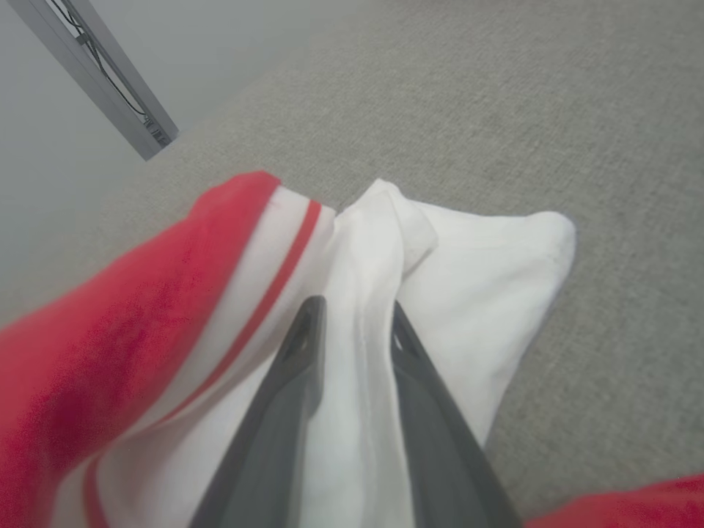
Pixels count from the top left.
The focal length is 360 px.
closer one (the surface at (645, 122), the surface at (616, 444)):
The surface at (616, 444)
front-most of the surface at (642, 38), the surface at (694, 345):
The surface at (694, 345)
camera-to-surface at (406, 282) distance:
11.7 centimeters
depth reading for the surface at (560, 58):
18.5 centimeters
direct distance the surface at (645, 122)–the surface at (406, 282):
12.6 centimeters
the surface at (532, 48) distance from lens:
19.6 centimeters
